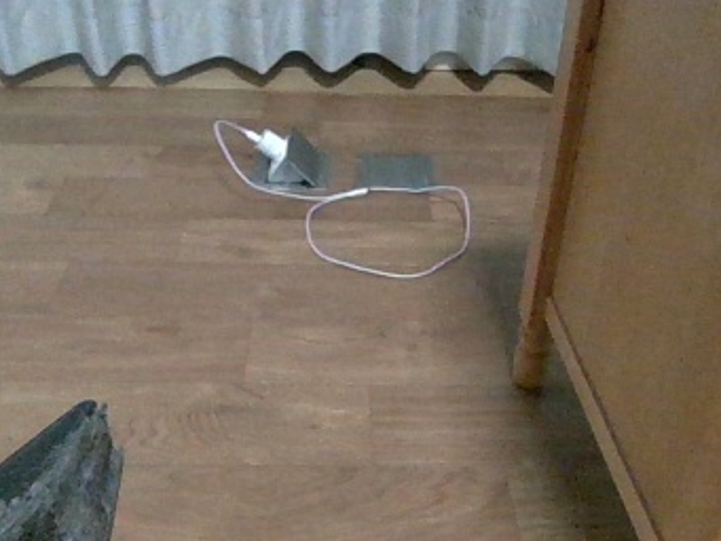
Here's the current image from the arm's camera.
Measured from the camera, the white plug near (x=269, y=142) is 1.36 m away.
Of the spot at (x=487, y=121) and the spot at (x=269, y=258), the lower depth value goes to the spot at (x=269, y=258).
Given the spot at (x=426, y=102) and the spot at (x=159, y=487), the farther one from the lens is the spot at (x=426, y=102).
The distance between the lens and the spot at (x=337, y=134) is 1.48 m.
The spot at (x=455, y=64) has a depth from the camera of 1.71 m.
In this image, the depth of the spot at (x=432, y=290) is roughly 1.09 m.
